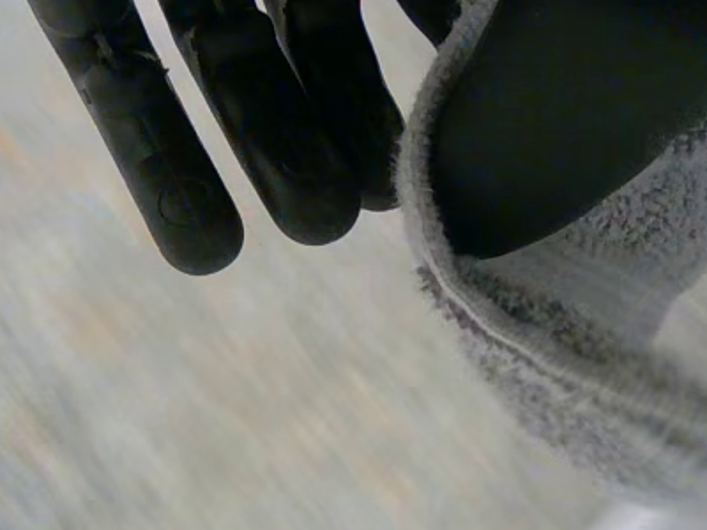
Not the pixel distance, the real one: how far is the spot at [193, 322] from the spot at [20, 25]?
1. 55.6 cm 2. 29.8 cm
2
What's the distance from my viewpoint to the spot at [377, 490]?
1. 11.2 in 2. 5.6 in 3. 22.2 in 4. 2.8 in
3
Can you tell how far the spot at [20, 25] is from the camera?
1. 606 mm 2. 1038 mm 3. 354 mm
1
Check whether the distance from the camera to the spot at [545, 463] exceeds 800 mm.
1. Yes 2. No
2
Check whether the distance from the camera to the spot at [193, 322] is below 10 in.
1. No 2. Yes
1
